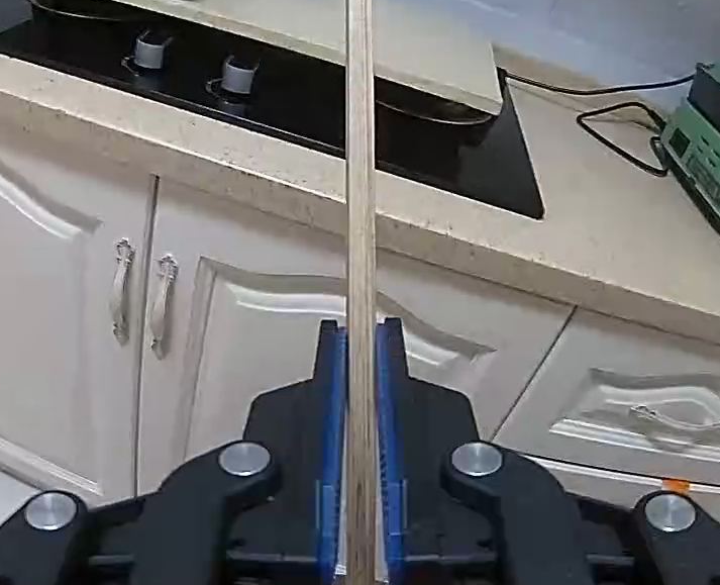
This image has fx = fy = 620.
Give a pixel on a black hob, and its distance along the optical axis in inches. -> (255, 85), 23.8 inches
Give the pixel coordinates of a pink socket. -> I'd need a view that shows the pink socket, and this one doesn't.
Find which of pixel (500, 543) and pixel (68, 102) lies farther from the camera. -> pixel (68, 102)
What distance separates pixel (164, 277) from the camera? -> approximately 23.2 inches
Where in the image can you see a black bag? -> I can't find the black bag in this picture.
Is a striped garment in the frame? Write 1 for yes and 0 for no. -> 0
